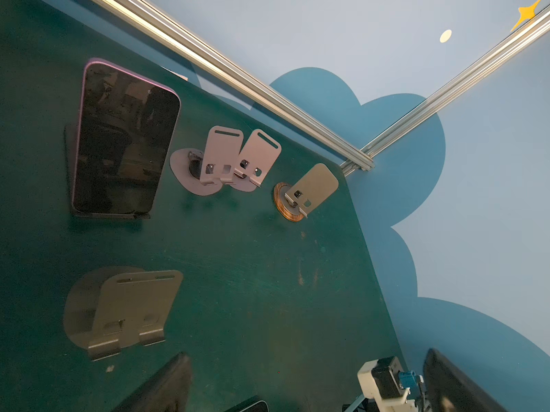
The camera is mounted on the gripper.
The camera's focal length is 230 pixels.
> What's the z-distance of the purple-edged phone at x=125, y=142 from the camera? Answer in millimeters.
about 218mm
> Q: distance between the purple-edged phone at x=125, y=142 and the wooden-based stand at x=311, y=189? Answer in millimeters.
about 302mm
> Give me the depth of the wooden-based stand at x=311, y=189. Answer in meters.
about 0.461m
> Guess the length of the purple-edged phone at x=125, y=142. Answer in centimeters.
about 14.1cm
